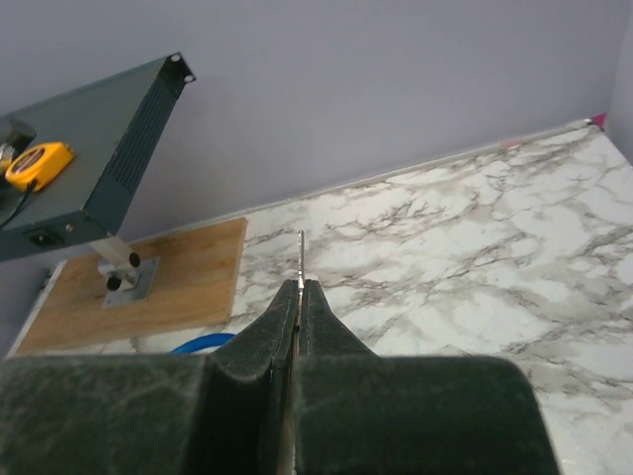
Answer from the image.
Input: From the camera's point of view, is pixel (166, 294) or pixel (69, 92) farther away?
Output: Pixel (166, 294).
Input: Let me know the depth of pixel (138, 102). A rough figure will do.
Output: 45 cm.
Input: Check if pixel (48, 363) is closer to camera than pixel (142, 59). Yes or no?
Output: Yes.
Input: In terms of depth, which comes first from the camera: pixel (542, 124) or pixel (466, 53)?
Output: Pixel (466, 53).
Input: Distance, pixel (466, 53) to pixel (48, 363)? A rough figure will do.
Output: 64 cm.
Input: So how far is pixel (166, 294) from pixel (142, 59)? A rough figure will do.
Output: 38 cm.
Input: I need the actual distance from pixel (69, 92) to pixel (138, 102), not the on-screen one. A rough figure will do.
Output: 20 cm.
